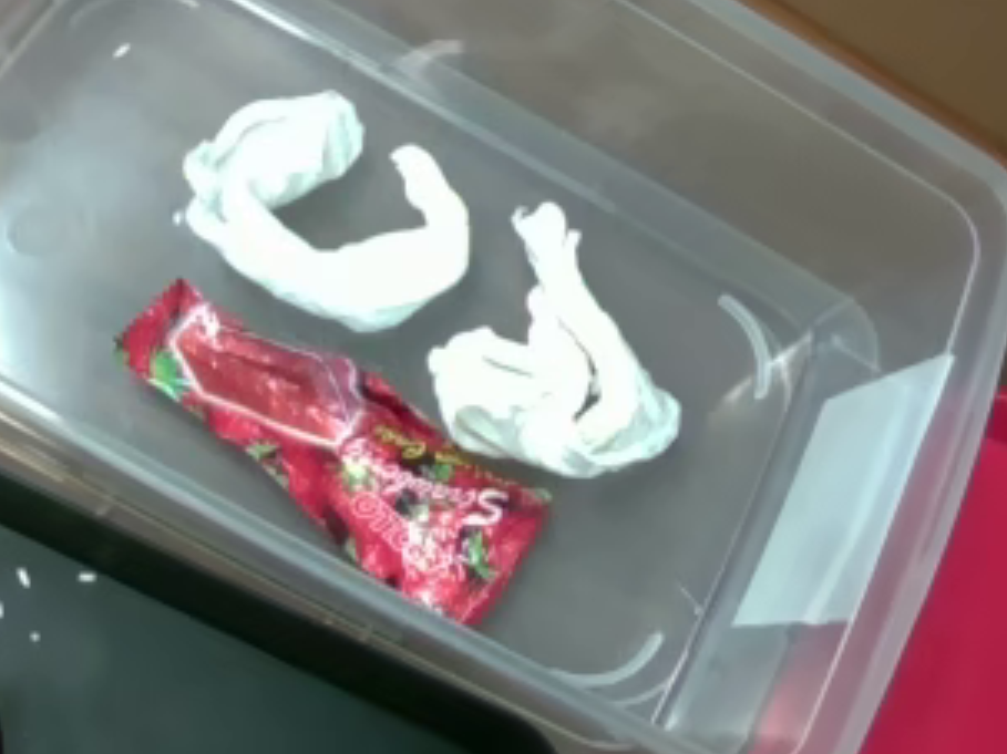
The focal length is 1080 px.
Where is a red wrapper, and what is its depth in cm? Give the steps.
Location: (417, 509)
Edges: (146, 313), (509, 570)
Apparent size = √((509 - 146)² + (570 - 313)²) = 445 px
Real size ≈ 13.3 cm
Depth = focal length × real size / apparent size = 1080 × 13.3 / 445 = 32.3 cm
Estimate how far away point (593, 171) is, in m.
0.38
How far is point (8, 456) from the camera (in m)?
0.31
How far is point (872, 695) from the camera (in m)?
0.24
